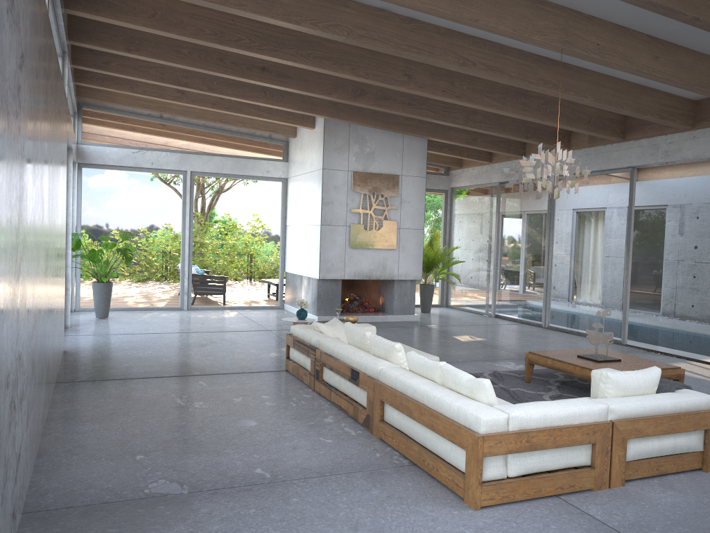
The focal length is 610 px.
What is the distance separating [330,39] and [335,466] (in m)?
5.33

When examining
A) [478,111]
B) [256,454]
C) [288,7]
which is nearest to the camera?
[256,454]

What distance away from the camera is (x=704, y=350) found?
31.5ft

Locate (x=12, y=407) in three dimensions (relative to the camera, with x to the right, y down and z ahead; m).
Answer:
(-1.53, 0.63, 2.75)

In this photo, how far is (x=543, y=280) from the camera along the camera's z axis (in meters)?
11.2

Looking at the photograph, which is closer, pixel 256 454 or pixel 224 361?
pixel 256 454

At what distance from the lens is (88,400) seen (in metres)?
5.35

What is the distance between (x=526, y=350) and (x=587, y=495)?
5.15m

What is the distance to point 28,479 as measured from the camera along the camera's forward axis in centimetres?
353

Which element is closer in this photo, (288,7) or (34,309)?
(34,309)

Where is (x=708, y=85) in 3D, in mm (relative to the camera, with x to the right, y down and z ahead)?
(3848, -1975, 6698)

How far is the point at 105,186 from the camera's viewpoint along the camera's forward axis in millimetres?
11286

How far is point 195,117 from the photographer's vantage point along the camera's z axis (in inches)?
444

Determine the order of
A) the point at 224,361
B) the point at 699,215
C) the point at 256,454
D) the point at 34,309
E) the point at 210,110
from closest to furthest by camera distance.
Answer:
the point at 34,309 → the point at 256,454 → the point at 224,361 → the point at 210,110 → the point at 699,215

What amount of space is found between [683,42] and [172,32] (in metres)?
5.45

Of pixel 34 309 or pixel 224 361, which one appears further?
pixel 224 361

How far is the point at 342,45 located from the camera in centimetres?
752

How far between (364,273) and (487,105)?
3885mm

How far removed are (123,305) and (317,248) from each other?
388 cm

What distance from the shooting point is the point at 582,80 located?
24.6 ft

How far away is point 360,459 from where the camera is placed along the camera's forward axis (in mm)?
4152

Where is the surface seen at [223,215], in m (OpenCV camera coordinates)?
(-2.60, -1.01, 12.15)

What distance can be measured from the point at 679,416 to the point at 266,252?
31.0ft
